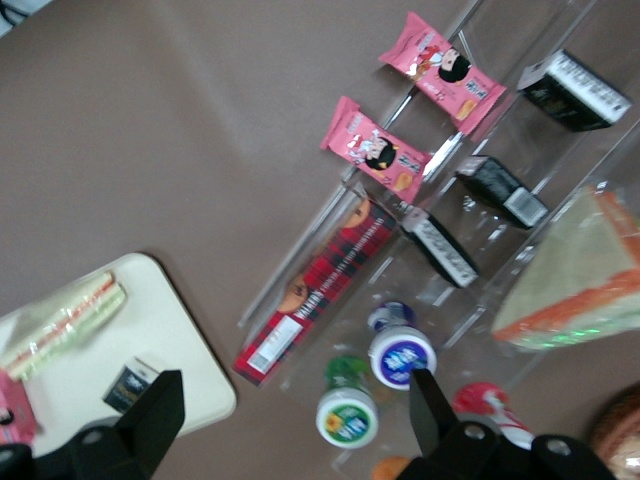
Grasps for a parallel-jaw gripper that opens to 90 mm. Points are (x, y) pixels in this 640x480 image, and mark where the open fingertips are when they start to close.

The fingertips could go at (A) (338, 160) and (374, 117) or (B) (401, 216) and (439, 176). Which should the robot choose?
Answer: A

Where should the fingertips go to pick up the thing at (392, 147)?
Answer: [[347, 170], [374, 112]]

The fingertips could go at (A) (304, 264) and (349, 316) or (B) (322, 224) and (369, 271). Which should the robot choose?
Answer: B

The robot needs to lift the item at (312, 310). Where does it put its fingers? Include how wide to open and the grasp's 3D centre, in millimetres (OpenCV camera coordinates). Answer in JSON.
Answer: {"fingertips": [[306, 248], [346, 295]], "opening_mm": 68, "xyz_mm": [3, 35, 426]}

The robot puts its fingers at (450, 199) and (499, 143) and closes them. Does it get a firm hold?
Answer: Yes

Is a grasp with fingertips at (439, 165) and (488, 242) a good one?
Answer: No

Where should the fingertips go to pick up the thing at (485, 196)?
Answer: [[475, 213], [517, 170]]

